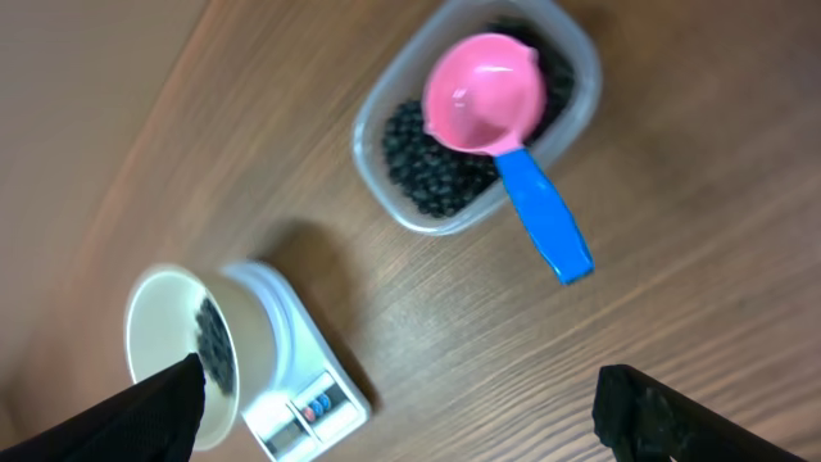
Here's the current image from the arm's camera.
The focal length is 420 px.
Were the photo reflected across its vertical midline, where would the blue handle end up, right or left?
Left.

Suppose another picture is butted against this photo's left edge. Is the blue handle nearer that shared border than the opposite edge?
No.

